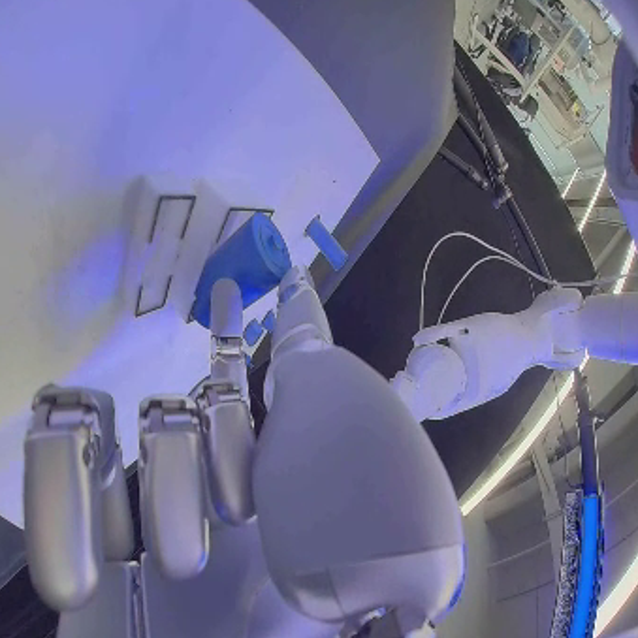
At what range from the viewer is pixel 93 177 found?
0.189 ft

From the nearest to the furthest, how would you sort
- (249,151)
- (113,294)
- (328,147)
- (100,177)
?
1. (100,177)
2. (113,294)
3. (249,151)
4. (328,147)

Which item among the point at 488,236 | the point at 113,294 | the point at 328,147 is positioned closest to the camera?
the point at 113,294

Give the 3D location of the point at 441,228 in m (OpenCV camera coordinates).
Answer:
(0.323, -0.195, 0.630)

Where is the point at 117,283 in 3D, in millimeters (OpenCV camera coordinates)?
(-91, -17, 93)

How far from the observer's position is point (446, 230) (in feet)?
2.057

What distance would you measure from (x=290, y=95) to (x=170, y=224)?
7.8 cm

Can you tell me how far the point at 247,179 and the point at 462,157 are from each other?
0.679m

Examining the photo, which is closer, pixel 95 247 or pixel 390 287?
pixel 95 247

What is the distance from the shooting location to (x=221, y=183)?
11.4 cm

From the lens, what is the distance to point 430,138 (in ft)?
1.382

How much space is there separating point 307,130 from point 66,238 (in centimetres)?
13.3

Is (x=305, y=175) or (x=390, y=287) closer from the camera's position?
(x=305, y=175)

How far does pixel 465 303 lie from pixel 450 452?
20.92 inches

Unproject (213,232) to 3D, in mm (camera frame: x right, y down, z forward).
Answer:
(-49, -35, 114)

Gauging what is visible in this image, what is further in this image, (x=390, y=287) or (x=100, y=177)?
(x=390, y=287)

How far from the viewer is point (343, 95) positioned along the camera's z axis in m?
0.145

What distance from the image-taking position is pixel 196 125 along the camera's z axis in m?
0.082

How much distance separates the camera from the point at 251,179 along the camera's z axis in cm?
13.2

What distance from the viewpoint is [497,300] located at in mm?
614

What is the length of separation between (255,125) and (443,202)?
64.6cm

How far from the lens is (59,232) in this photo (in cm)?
5.5

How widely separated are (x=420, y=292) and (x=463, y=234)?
0.171 m
